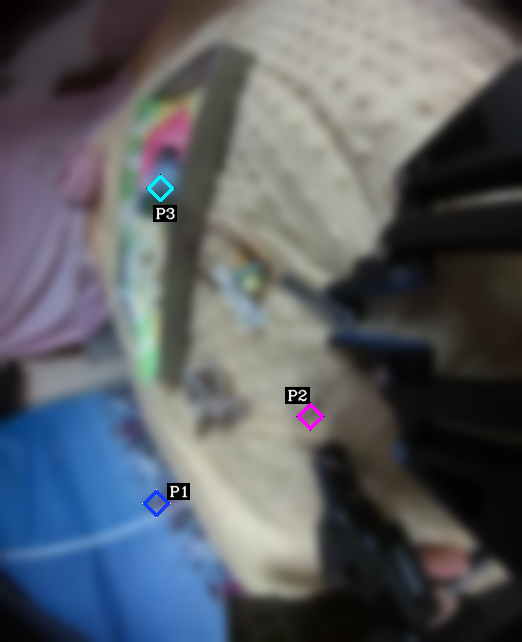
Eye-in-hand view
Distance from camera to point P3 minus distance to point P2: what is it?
0.034 meters
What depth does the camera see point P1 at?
0.611 meters
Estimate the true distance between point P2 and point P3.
0.235 meters
